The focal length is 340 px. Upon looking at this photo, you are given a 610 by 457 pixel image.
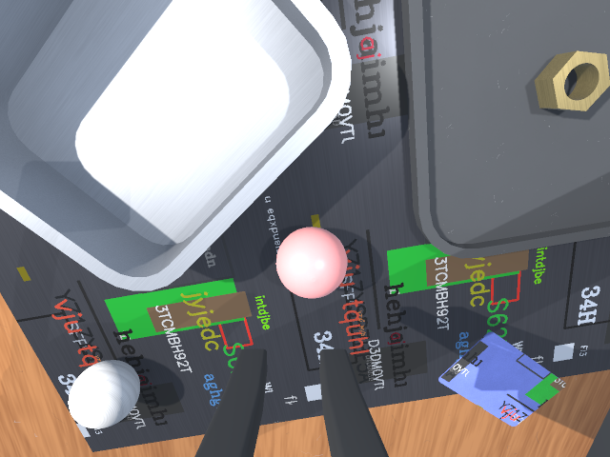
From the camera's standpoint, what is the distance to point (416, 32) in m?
0.160

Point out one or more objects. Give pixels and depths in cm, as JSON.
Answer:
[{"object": "ball", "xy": [312, 262], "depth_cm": 17.0}, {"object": "tray", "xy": [156, 121], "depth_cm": 17.7}, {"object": "card", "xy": [501, 380], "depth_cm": 25.1}, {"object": "nut", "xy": [585, 84], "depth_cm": 17.1}]

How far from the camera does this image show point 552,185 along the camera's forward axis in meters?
0.196

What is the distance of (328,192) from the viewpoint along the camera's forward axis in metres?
0.196

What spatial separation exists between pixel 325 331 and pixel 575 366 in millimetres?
189

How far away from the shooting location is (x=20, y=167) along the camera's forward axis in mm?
166

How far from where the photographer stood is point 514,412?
0.264 m

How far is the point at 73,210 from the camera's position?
172 mm

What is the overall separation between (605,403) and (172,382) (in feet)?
1.093

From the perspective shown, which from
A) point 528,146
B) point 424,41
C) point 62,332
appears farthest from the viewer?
point 62,332

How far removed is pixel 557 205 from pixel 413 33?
0.435 ft

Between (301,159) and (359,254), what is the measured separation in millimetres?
70

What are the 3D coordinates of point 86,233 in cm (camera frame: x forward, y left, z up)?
(16.7, 10.8, -0.3)

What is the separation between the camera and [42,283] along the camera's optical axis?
21.1 centimetres

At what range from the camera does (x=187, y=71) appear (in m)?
0.169

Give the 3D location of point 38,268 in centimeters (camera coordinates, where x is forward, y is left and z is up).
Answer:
(20.7, 16.3, -2.4)

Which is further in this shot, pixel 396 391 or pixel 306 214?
pixel 396 391

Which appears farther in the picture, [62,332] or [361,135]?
[62,332]
